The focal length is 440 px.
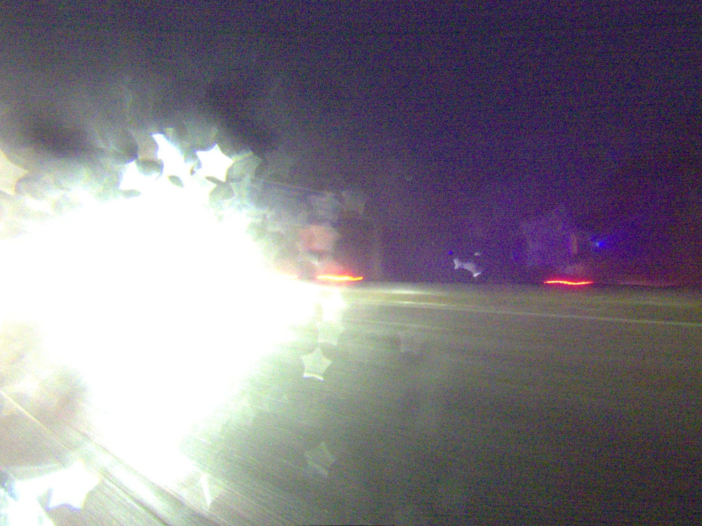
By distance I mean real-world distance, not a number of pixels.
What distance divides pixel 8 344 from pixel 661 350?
1203 cm

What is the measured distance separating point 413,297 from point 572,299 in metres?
5.41

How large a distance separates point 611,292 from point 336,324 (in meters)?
7.71

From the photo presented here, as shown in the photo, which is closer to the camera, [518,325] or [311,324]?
[518,325]

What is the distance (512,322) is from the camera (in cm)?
1105

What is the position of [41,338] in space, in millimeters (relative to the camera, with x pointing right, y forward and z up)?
(-6690, 9430, -1591)

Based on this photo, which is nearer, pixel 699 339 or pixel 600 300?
pixel 699 339

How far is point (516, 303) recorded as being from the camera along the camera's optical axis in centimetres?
1369

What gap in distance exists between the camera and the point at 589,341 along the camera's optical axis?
8322 millimetres

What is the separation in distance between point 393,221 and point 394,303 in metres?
14.4

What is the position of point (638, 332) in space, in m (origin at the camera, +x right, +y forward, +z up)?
(5.79, 8.85, -1.37)

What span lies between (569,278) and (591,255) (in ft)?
192

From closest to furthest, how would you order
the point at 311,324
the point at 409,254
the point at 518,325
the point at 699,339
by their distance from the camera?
the point at 699,339 → the point at 518,325 → the point at 311,324 → the point at 409,254

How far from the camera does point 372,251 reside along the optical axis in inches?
1967

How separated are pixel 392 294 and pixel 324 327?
22.0 feet

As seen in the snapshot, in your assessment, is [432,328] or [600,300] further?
[600,300]

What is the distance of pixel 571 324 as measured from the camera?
1045 cm

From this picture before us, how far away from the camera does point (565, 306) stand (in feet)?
42.0

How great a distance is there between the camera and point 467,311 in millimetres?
13595

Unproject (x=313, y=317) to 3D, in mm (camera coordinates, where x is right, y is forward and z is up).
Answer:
(-1088, 12673, -1522)

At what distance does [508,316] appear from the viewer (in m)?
12.4

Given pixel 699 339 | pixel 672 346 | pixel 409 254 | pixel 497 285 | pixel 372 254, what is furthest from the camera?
pixel 409 254

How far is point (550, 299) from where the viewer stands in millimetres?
13193
